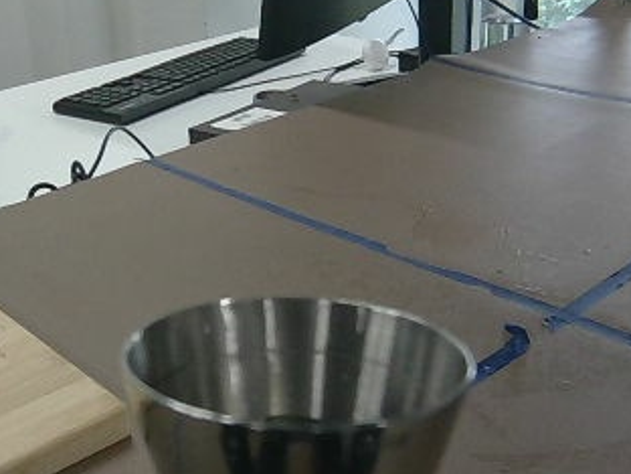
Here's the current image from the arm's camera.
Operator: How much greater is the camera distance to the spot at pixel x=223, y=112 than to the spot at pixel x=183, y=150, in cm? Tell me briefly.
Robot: Roughly 46 cm farther from the camera.
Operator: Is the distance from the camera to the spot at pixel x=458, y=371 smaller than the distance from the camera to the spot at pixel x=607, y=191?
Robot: yes
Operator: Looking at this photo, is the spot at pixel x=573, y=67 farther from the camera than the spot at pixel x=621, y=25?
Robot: no
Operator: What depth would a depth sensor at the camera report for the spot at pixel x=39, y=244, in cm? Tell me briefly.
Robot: It's roughly 65 cm from the lens.
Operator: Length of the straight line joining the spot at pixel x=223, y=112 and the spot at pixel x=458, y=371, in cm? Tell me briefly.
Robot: 113 cm or so.
